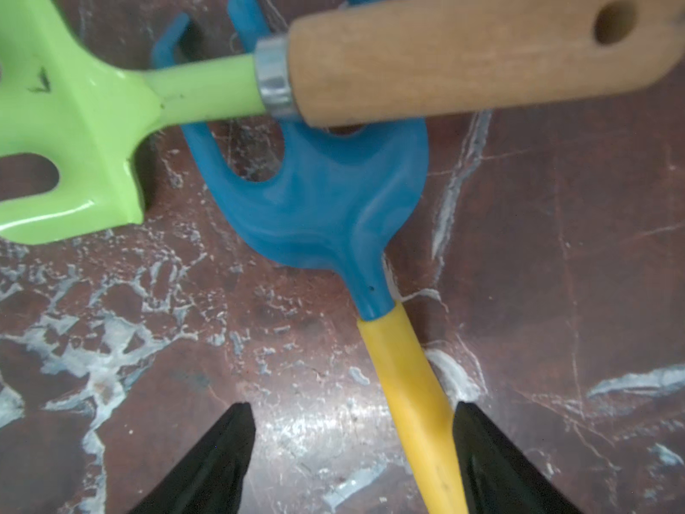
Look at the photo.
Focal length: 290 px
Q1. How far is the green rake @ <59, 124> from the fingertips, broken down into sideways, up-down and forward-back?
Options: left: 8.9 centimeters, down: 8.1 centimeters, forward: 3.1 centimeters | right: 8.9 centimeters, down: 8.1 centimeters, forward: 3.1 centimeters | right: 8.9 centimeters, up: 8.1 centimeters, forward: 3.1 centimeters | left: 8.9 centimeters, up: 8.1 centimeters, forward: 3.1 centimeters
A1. left: 8.9 centimeters, up: 8.1 centimeters, forward: 3.1 centimeters

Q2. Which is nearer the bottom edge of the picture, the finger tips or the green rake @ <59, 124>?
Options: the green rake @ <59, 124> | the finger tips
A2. the finger tips

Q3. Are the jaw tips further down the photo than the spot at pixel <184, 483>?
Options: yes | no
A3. no

